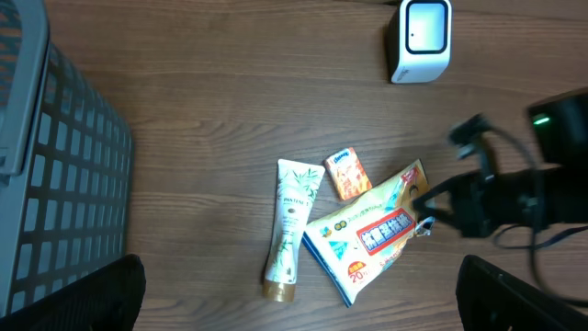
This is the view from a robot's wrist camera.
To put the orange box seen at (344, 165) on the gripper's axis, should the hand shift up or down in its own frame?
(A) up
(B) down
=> B
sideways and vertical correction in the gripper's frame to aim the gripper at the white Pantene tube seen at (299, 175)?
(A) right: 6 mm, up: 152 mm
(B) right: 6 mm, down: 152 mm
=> B
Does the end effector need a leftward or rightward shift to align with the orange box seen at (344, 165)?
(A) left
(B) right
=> B
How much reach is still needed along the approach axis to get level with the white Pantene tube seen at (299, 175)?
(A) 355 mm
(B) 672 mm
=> A
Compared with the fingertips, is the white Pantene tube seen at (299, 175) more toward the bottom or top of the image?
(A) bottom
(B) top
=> B
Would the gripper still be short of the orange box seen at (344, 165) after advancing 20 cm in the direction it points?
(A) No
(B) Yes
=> B
